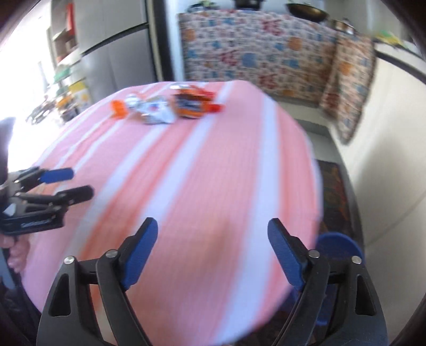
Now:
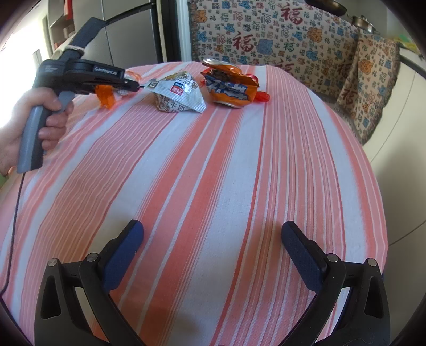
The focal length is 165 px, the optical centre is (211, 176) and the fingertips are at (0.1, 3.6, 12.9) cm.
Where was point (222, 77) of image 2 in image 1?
[185, 98]
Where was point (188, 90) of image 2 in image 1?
[163, 108]
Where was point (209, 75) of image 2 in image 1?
[177, 97]
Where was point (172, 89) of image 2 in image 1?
[152, 108]
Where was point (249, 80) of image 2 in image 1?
[203, 97]
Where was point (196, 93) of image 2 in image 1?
[168, 110]
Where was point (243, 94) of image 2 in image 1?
[201, 108]
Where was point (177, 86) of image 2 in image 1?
[155, 106]
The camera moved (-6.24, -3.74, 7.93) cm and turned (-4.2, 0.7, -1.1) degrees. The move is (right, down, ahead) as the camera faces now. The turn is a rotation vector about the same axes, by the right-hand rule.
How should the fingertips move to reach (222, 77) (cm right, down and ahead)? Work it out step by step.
In image 1: (185, 98)
Lens distortion: too large to triangulate
Estimated depth: about 19.3 cm
Right of the camera: about 1.5 cm
Down from the camera: about -13.3 cm
From the fingertips = (right, down, depth) - fingertips = (1.5, -13.3, 19.3) - (0.1, 3.6, 12.9) = (1.4, -16.9, 6.4) cm
Is that point where the fingertips would close? no
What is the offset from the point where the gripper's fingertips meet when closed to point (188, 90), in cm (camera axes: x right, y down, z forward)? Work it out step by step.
In image 1: (163, 108)
Lens distortion: too large to triangulate
Estimated depth: about 18.4 cm
Right of the camera: about -2.8 cm
Down from the camera: about -10.7 cm
From the fingertips = (right, down, depth) - fingertips = (-2.8, -10.7, 18.4) - (0.1, 3.6, 12.9) = (-2.9, -14.3, 5.5) cm
Is that point where the fingertips would close? no
